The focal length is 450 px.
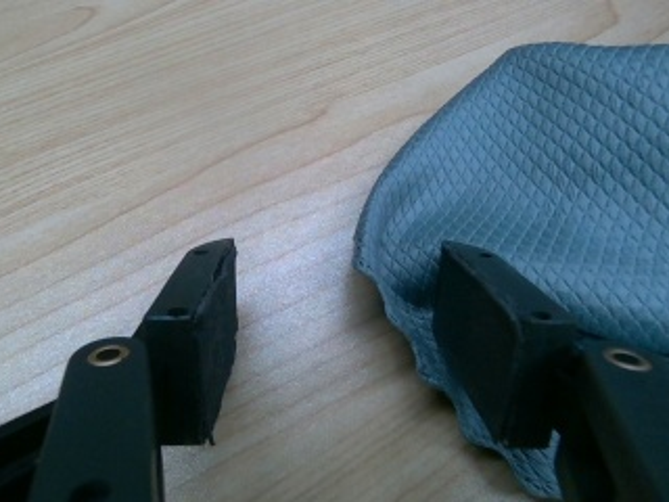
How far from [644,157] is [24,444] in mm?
127

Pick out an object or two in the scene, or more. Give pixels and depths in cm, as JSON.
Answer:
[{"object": "cloth", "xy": [603, 166], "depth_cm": 10.5}]

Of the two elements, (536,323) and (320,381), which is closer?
(536,323)

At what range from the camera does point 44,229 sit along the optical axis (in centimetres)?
11.6

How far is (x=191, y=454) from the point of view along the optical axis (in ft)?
0.303

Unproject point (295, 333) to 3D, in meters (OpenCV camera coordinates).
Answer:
(-0.009, 0.020, 0.108)

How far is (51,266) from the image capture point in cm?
11.0

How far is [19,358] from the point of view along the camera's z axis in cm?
9.8

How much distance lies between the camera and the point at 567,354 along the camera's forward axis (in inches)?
2.72

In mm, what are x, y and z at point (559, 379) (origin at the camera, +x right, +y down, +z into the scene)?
(33, 19, 69)

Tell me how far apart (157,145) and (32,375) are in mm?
73

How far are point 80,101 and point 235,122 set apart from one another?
0.053 meters

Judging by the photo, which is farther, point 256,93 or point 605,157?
point 256,93

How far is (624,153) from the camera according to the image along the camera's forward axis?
104mm

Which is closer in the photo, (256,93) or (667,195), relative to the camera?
(667,195)

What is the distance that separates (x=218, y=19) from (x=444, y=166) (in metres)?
0.113

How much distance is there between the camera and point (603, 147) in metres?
0.105

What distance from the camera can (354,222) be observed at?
0.126m
